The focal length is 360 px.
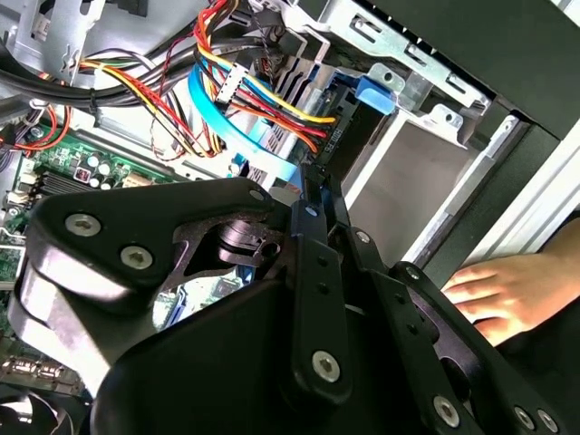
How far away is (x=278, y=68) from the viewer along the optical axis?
265 millimetres

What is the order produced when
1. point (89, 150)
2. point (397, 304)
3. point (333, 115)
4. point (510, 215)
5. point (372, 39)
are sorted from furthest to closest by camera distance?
point (510, 215) > point (89, 150) > point (333, 115) > point (372, 39) > point (397, 304)

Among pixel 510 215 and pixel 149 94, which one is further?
pixel 510 215

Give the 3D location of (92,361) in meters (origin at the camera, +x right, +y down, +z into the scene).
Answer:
(-0.036, 0.027, 0.065)

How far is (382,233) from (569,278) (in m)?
0.301

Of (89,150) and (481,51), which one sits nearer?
(481,51)

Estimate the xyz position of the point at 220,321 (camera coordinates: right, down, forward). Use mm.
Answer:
(-14, 21, 72)

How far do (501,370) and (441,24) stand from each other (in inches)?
4.59

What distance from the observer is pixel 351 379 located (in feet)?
0.214

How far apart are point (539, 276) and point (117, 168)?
44.4 cm

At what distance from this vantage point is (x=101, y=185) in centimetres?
28.1

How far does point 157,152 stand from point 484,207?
0.243m

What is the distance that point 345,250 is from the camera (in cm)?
12.1

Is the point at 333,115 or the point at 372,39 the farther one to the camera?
the point at 333,115

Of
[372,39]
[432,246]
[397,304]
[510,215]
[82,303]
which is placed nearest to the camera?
[82,303]

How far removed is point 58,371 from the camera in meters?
0.347

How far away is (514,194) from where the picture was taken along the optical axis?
167 millimetres

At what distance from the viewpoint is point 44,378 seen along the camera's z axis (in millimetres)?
338

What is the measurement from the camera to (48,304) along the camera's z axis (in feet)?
0.233

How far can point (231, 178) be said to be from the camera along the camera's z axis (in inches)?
4.54

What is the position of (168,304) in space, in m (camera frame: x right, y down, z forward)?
(-0.120, 0.087, 0.354)

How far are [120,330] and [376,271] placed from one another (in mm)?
70

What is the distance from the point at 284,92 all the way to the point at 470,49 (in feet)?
0.381
